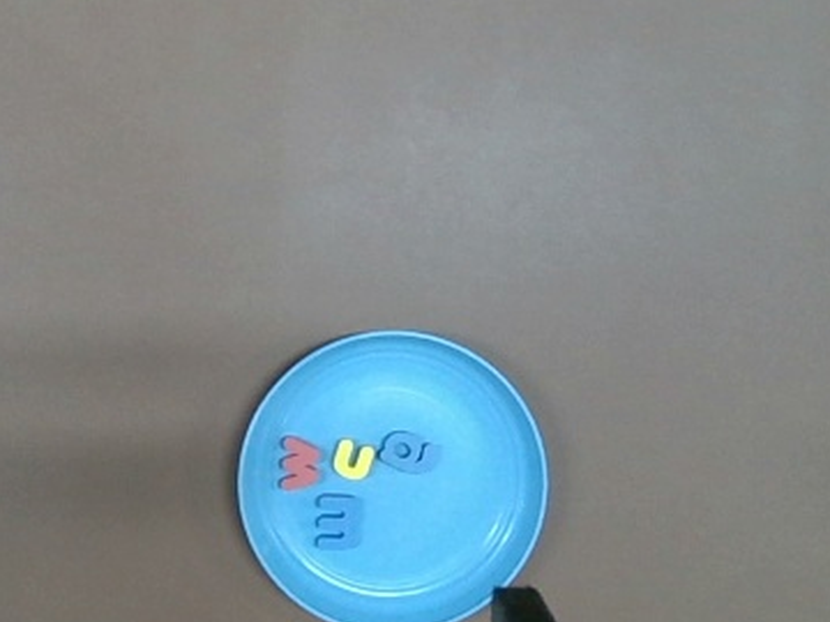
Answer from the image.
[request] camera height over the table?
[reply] Approx. 59.3 cm.
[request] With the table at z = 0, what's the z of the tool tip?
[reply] Approx. 43.1 cm.
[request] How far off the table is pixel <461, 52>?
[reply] Approx. 0.0 cm.
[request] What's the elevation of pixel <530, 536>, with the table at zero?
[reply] Approx. 2.3 cm.
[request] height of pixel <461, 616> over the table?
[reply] Approx. 2.5 cm.
